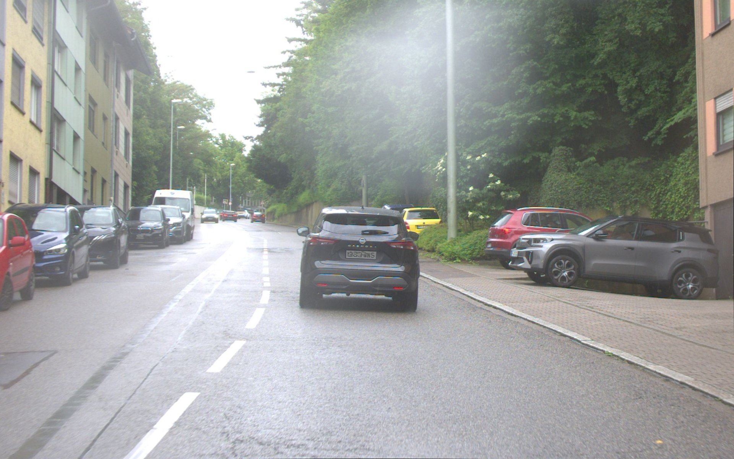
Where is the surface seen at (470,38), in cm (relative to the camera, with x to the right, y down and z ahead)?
(341, -594, 4209)

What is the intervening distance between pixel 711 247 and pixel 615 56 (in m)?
10.9

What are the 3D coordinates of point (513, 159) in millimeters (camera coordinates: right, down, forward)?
(4408, -1931, 38776)

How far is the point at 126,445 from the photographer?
837 cm

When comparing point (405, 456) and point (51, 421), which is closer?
point (405, 456)

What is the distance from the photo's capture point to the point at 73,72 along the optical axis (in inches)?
1812

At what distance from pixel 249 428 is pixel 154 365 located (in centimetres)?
373

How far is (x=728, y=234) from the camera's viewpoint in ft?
95.9

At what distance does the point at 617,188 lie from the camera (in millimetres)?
37814

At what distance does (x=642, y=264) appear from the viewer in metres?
26.8

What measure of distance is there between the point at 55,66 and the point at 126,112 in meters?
18.1

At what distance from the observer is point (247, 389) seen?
1102 cm

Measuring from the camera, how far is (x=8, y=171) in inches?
1363

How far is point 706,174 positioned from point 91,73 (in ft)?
81.5

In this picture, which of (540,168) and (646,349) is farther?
(540,168)

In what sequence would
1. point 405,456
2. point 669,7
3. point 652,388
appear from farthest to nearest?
point 669,7
point 652,388
point 405,456

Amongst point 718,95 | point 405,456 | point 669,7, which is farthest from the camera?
point 669,7

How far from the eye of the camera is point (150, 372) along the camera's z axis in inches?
471

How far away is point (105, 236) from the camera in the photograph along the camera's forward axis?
33.0 meters

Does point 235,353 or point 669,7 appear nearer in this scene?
point 235,353

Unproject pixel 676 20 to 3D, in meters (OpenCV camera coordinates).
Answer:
(8.52, -5.53, 35.72)

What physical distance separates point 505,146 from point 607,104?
11.4ft

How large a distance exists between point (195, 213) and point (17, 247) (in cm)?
3837
